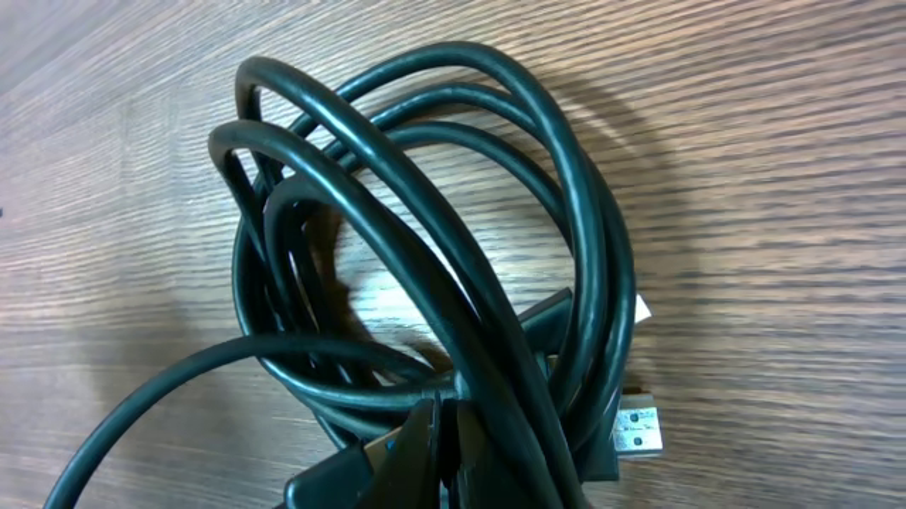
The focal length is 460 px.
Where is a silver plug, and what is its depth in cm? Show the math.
Pixel: (640, 427)
Endpoints: (630, 394), (640, 454)
Span in the image = sqrt((640 - 630)**2 + (454 - 394)**2) = 61 px
Actual span ~ 1.3 cm
Distance from the camera = focal length * actual span / span in the image = 460 * 1.3 / 61 = 9.8 cm
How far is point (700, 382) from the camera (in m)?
0.098
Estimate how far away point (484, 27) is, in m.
0.126
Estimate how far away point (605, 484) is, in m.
0.106
